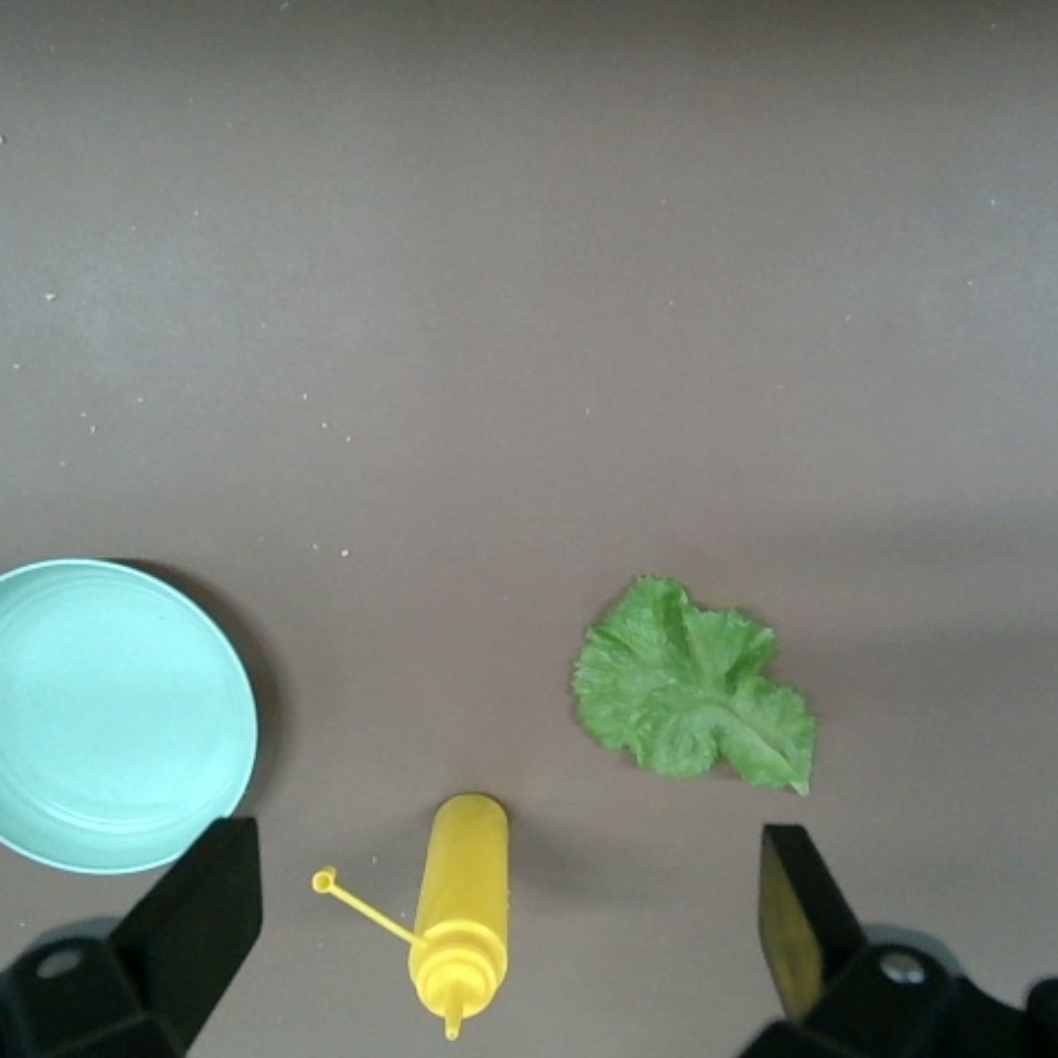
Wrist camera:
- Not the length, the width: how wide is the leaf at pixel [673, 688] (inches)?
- 4.3 in
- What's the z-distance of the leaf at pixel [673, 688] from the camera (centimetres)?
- 52.3 cm
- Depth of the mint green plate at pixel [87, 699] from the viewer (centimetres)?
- 52.6 cm
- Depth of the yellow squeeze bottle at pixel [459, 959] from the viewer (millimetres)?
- 400 mm
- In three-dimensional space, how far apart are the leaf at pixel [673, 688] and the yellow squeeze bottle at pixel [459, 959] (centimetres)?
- 19.8 cm
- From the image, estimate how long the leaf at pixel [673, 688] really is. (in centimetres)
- 15.7 cm
